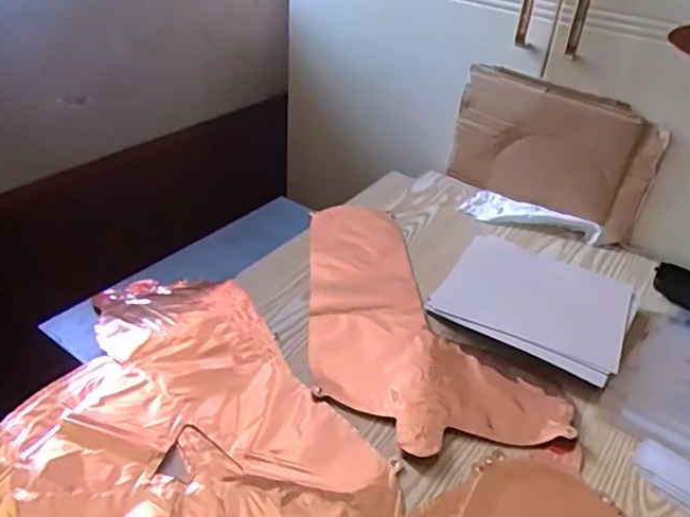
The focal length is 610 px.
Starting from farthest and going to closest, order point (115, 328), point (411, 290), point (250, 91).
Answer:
point (250, 91)
point (411, 290)
point (115, 328)

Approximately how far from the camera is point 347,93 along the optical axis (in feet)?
4.07

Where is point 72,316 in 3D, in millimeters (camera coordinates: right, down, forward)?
(-310, 66, 683)

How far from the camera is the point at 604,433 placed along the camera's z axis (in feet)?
1.89

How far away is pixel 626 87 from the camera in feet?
2.55

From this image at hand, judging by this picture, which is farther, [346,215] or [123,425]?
[346,215]

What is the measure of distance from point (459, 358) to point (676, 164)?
40.6 cm

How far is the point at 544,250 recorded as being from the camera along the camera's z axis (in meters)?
0.83

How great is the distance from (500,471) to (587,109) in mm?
515

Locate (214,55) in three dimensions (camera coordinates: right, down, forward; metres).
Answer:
(-0.277, -0.430, 1.280)

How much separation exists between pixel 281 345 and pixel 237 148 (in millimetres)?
666

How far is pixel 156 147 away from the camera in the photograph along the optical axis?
1.08 metres

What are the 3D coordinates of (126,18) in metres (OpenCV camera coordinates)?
(-0.391, -0.429, 1.075)

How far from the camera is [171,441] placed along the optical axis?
20.97 inches

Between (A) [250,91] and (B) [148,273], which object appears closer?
(B) [148,273]

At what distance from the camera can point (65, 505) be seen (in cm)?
47.3

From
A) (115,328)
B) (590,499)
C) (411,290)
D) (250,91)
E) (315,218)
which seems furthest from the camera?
(250,91)

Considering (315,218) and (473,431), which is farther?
(315,218)

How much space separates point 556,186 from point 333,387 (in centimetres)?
51.2

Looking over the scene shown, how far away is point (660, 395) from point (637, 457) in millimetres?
97

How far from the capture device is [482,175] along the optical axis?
0.96 metres

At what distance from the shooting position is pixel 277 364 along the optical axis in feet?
2.04

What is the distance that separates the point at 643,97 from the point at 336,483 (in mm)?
607
